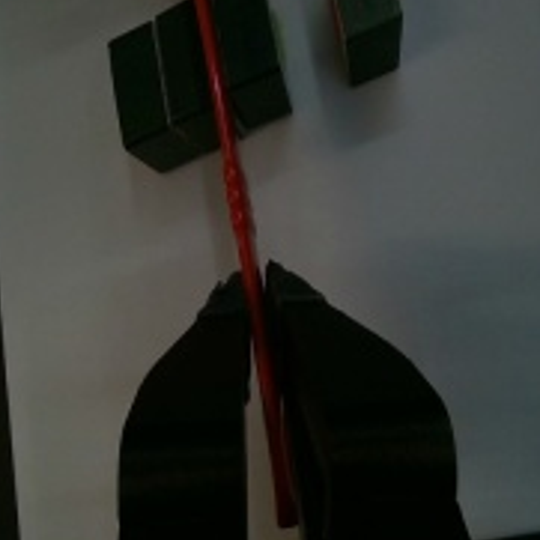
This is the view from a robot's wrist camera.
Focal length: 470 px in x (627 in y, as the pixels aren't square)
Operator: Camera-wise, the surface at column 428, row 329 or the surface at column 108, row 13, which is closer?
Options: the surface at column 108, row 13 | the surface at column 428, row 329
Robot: the surface at column 428, row 329
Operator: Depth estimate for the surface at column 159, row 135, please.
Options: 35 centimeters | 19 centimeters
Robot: 19 centimeters
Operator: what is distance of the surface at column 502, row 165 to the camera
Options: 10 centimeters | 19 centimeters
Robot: 19 centimeters
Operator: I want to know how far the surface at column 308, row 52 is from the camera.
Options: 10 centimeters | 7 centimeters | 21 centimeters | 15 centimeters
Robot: 21 centimeters
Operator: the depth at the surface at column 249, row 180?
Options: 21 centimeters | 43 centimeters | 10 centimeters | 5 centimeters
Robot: 21 centimeters
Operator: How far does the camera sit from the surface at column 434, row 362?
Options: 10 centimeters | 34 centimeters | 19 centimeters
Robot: 19 centimeters
